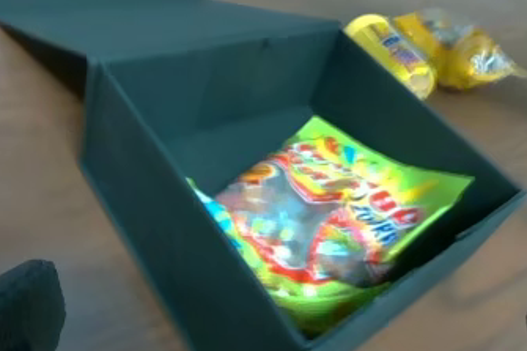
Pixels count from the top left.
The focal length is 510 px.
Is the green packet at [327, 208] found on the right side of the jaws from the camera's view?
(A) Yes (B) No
A
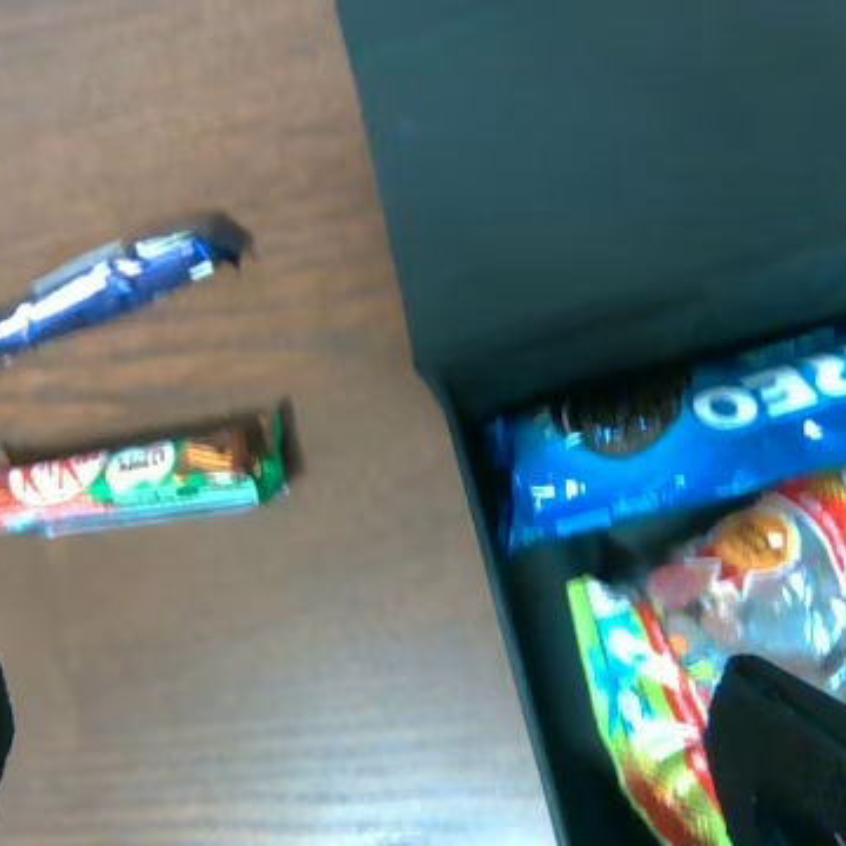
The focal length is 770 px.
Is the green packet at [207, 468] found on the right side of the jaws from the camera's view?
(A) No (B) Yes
A
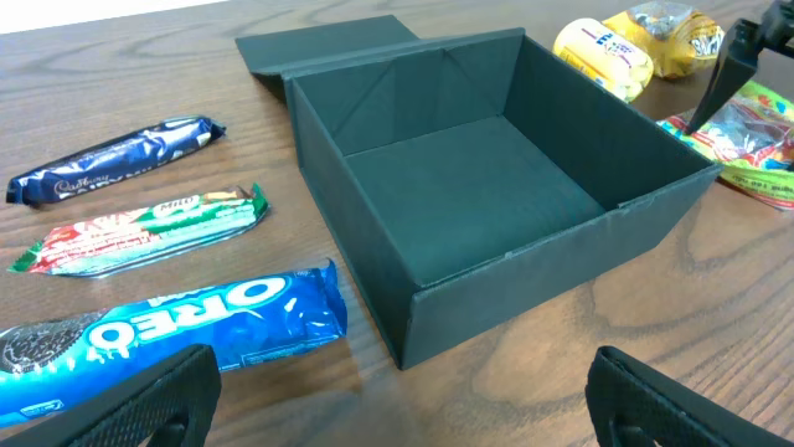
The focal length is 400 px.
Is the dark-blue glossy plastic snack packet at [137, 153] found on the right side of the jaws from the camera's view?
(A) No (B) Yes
A
